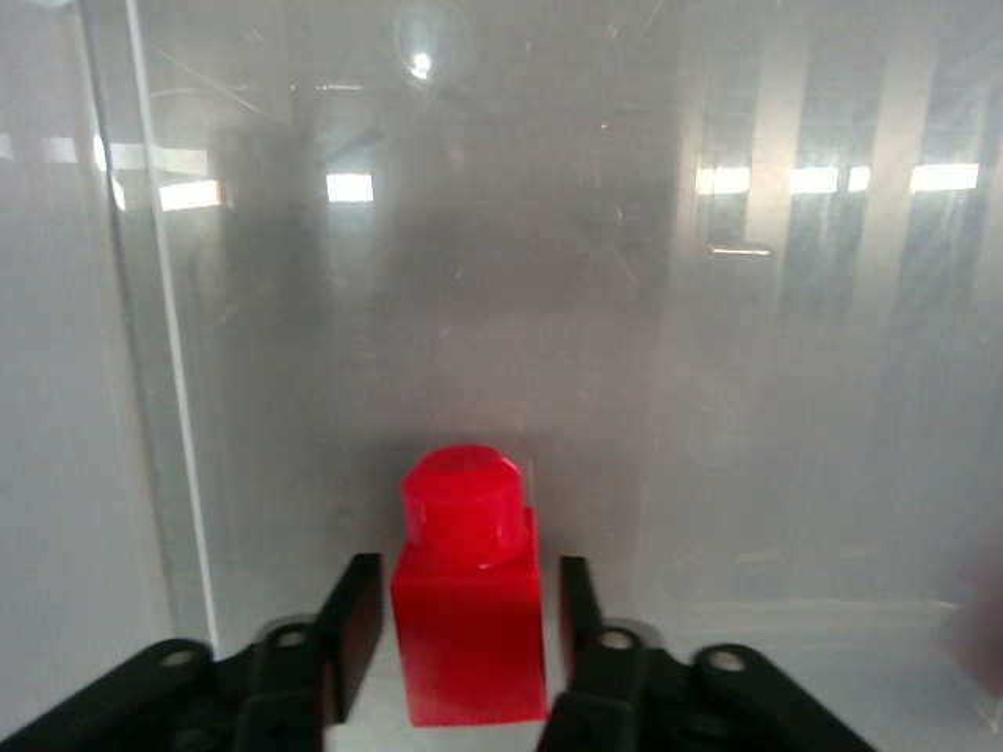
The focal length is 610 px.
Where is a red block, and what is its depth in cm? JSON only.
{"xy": [467, 635], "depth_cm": 12.6}
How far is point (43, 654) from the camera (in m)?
0.172
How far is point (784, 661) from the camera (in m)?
0.167
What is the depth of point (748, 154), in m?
0.132
